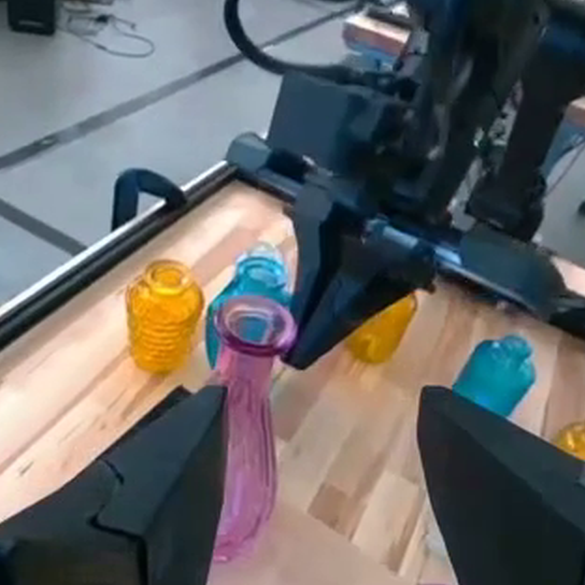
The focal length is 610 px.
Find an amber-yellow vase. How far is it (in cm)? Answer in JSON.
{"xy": [163, 292], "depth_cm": 54.5}
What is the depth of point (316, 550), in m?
0.335
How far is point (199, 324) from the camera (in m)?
0.623
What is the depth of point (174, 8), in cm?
420.4
